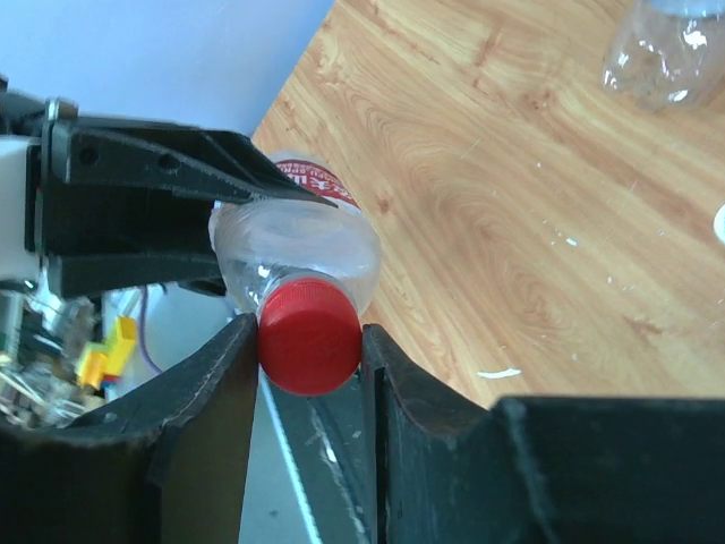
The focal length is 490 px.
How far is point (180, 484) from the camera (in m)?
0.074
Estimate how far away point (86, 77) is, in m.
0.661
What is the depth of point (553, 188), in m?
0.357
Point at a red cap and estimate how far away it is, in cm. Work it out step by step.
Position in the image: (308, 328)
Edges: (309, 279), (309, 394)
Apparent size = 394 - 279 = 115 px
Actual size ≈ 3.4 cm
Depth = focal length · actual size / apparent size = 490 · 3.4 / 115 = 14.5 cm
